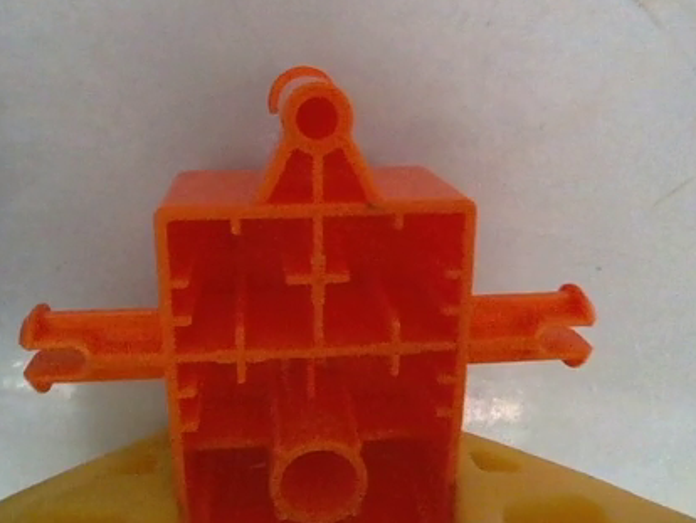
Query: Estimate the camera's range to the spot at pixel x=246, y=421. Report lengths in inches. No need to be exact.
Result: 3in
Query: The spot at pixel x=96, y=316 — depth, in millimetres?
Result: 71mm
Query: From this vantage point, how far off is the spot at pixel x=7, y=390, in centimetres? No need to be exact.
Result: 9cm
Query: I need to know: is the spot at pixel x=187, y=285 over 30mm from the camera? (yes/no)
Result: yes
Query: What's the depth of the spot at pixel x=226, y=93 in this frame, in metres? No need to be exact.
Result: 0.08m
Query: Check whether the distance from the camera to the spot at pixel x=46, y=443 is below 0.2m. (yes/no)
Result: yes
